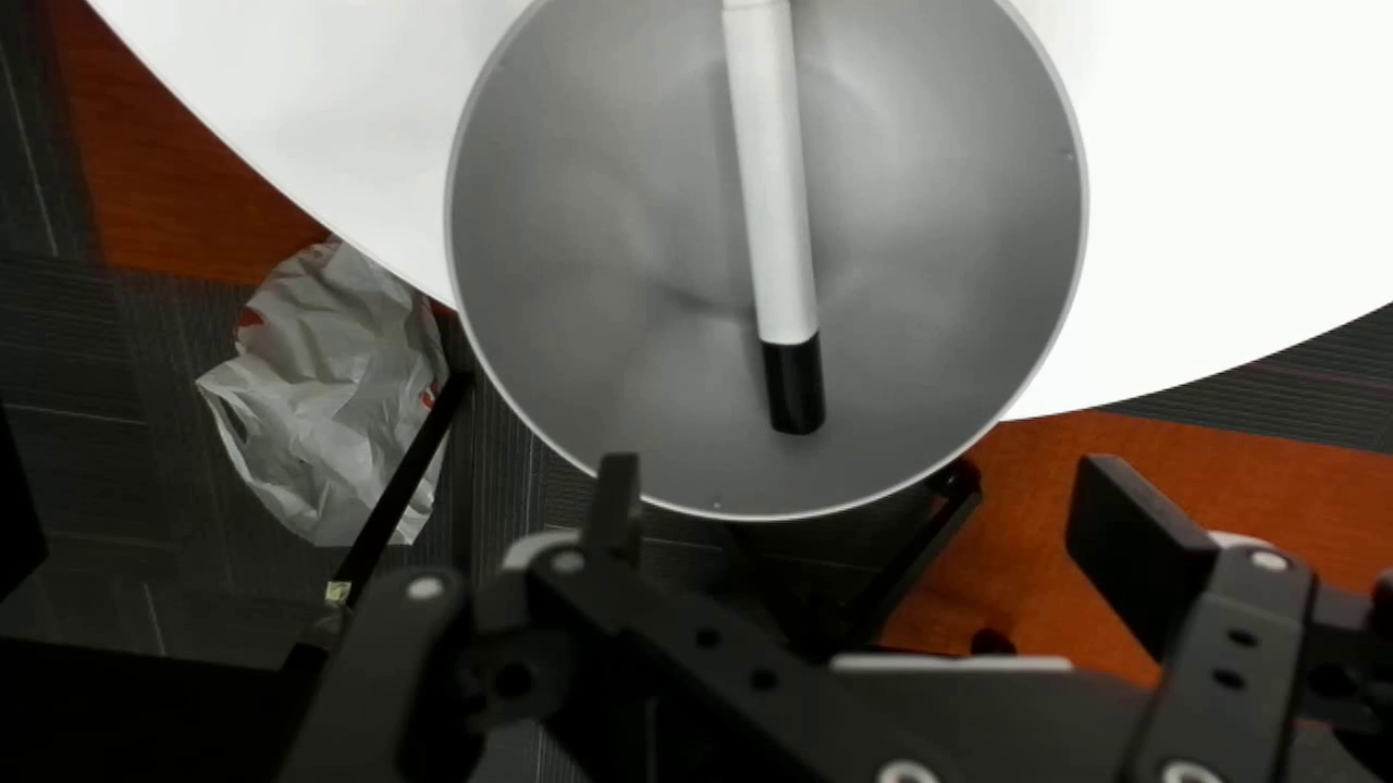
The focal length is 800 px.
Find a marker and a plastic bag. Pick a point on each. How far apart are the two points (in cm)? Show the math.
Marker: pixel (775, 206), depth ≈ 23.9 cm
Plastic bag: pixel (336, 404), depth ≈ 92.4 cm
Offset across the image ≈ 45.0 cm
Depth offset = 92.4 - 23.9 = 68.5 cm
Distance = sqrt(offset across the image^2 + depth offset^2) = sqrt(45.0^2 + 68.5^2) = 82.0 cm
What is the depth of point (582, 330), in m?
0.265
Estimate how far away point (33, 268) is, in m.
1.094
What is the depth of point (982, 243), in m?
0.250
